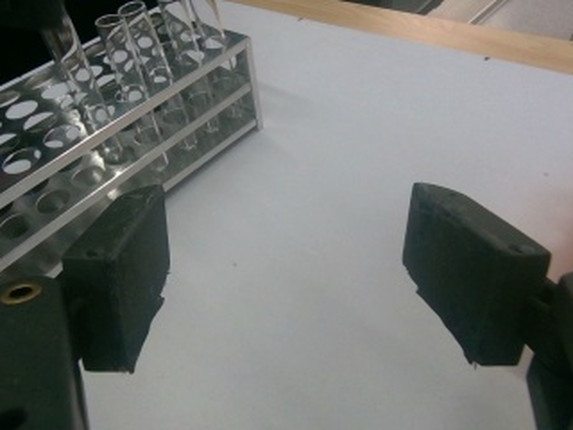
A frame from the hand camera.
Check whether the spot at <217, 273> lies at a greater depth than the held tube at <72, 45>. yes
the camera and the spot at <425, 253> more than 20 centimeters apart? no
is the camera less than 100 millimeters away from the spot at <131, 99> no
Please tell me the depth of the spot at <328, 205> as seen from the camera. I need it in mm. About 249 millimeters.
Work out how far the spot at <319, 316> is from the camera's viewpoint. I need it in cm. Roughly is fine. About 20 centimeters.
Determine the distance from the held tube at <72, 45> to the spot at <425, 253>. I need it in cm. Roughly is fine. roughly 19 centimeters
